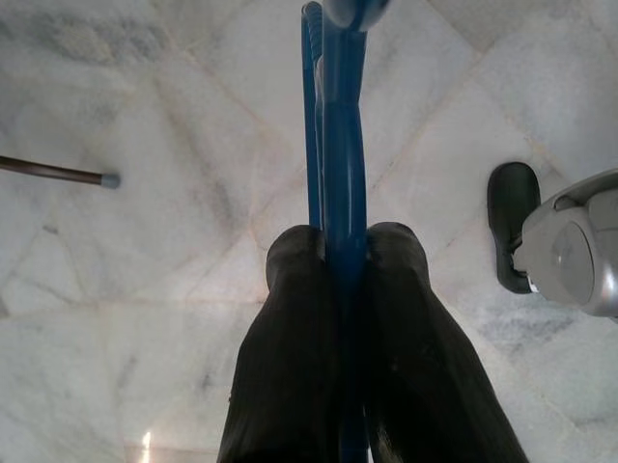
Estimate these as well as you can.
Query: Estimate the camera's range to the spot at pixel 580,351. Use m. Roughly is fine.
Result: 0.59 m
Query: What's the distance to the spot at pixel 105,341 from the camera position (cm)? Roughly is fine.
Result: 76 cm
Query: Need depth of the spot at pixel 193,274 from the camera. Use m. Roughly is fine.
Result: 0.70 m
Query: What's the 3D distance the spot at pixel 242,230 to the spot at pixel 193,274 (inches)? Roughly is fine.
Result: 5 in
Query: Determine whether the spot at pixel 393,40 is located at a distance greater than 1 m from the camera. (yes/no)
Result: No
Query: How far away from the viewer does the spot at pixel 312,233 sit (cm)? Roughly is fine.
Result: 9 cm
